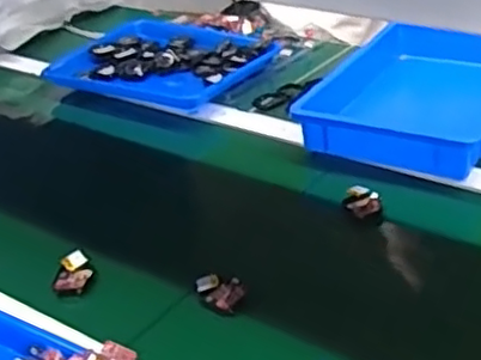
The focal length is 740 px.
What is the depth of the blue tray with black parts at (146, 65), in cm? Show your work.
Endpoints: (42, 73), (280, 46)
Actual span ≈ 39.5 cm
Span in pixels = √((280 - 42)² + (73 - 46)²) = 240 px
Distance = focal length × actual span / span in pixels = 740 × 39.5 / 240 = 121.8 cm
